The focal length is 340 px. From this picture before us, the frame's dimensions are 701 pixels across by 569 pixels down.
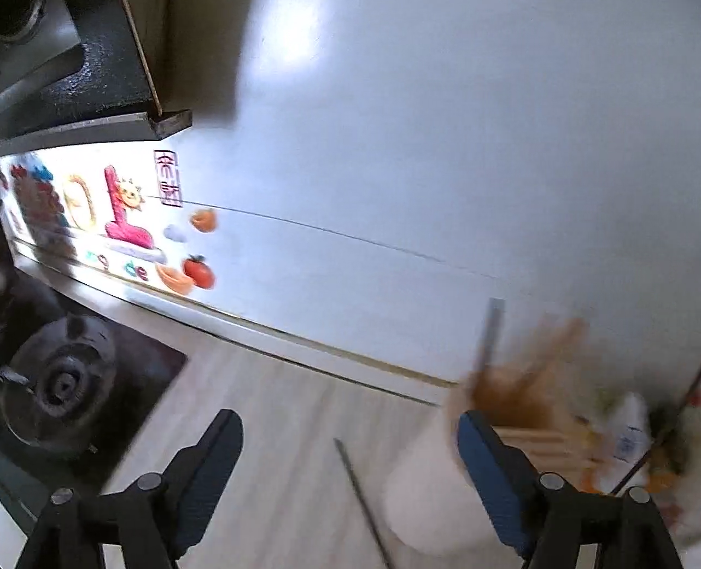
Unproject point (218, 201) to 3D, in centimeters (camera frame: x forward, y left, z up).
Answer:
(34.6, 14.5, 9.5)

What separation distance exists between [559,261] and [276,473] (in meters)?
0.386

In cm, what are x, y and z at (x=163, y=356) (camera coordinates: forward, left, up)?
(43.6, 28.0, -10.1)

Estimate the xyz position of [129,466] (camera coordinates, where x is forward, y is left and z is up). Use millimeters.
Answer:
(305, 280, -218)

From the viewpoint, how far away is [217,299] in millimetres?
452

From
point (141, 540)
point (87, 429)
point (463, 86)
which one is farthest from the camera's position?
point (87, 429)

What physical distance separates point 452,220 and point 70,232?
25.56 inches

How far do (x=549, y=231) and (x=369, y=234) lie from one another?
0.561 feet

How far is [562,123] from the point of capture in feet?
0.669

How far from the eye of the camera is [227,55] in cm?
23.9

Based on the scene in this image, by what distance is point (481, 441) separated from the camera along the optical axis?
0.282 ft

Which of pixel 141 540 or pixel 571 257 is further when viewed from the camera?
pixel 571 257

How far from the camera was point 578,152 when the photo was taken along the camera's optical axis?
212 mm

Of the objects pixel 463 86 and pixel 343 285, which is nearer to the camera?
pixel 463 86

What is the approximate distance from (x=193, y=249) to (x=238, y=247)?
76mm

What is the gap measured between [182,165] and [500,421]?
0.421 metres

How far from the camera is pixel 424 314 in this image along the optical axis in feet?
1.187

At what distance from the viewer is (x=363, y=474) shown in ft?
1.181

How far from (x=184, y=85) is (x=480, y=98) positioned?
27.4 cm

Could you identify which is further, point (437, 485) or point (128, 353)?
point (128, 353)

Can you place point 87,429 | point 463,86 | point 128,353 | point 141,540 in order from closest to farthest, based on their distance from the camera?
point 141,540, point 463,86, point 87,429, point 128,353

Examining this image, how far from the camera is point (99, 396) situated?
1.112ft

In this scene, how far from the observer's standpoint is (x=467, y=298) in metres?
0.333
